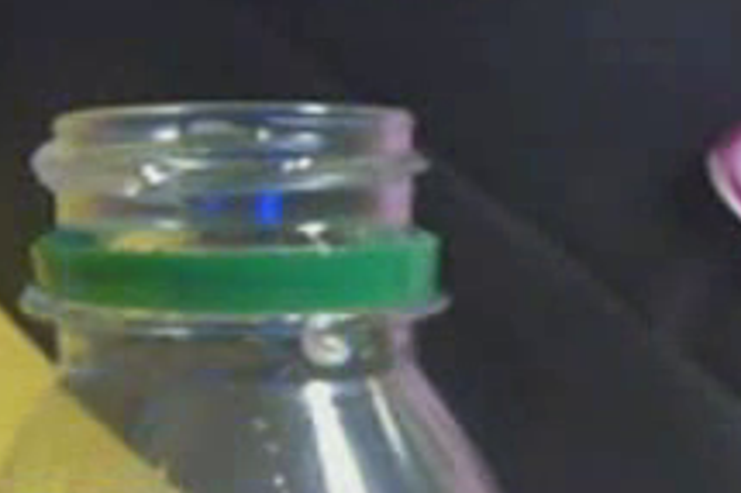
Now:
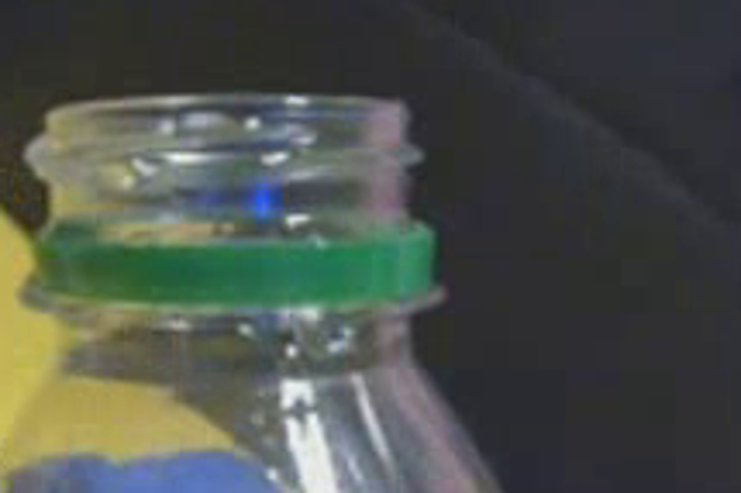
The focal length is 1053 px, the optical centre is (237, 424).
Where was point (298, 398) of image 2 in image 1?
moved
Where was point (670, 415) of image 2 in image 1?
[587, 480]
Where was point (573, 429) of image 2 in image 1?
[502, 492]
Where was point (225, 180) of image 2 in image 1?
moved
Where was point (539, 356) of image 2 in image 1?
[473, 430]
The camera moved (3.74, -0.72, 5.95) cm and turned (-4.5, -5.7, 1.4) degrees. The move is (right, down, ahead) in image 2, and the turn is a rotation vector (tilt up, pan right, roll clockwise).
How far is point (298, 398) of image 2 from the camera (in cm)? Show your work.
Match in image 1: it moved, so can't triangulate
Estimated depth ≈ 9.2 cm
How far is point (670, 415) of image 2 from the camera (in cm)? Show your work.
Match in image 1: (587, 480)
Lens distortion: too large to triangulate
Estimated depth ≈ 40.7 cm
